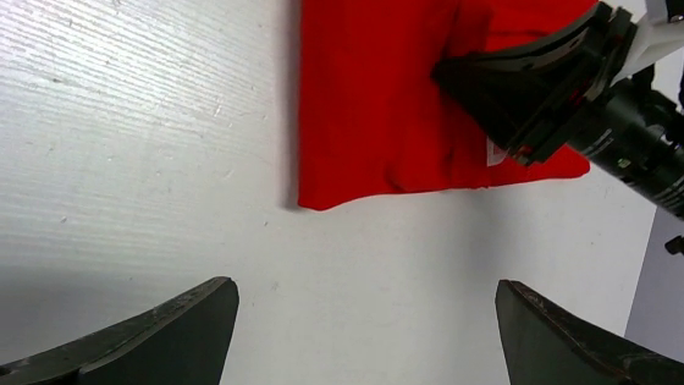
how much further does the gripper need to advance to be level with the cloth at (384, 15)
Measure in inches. 8.4
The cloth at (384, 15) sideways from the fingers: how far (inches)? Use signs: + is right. 0.2
